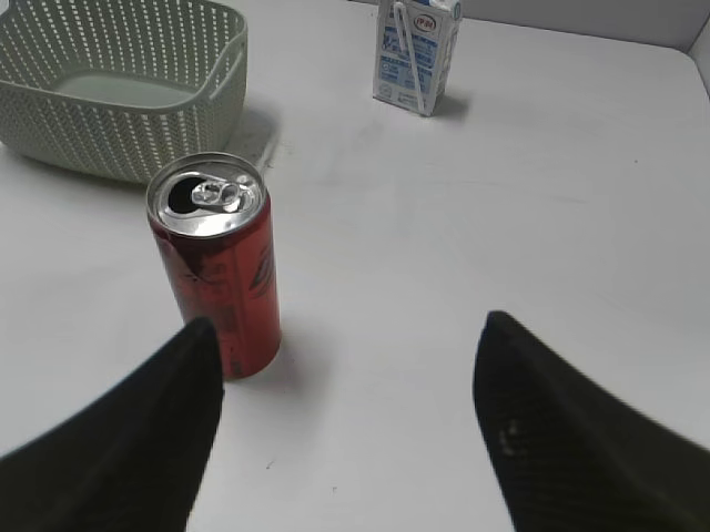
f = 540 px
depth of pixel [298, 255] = 0.400 m.
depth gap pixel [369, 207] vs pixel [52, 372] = 0.094 m.
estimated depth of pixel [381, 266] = 0.396 m.
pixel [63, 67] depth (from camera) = 0.506 m.
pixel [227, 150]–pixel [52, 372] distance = 0.220 m.
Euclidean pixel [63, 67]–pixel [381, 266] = 0.357 m.
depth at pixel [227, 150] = 0.467 m.
